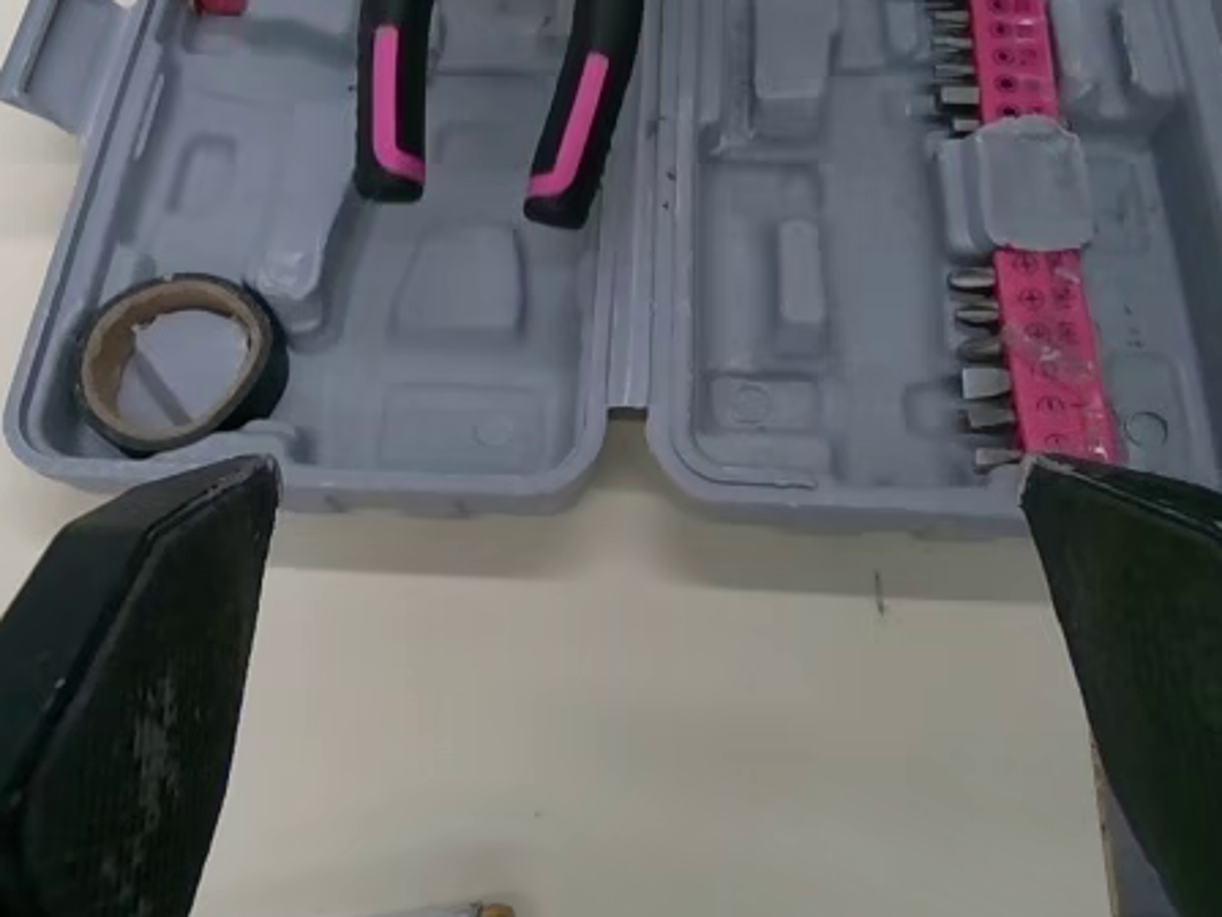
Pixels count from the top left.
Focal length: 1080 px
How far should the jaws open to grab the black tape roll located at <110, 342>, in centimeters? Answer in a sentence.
The breadth of the black tape roll located at <110, 342> is about 4 centimeters.
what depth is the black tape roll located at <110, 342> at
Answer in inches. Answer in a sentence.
Seen from the camera, the black tape roll located at <110, 342> lies at a depth of 9 inches.
